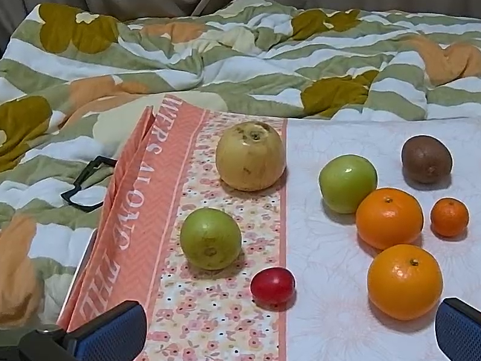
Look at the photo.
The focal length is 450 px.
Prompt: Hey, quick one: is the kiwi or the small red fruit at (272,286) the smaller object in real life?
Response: The small red fruit

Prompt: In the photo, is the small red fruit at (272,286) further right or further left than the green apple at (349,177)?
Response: Left

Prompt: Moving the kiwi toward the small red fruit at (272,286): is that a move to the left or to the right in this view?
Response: Left

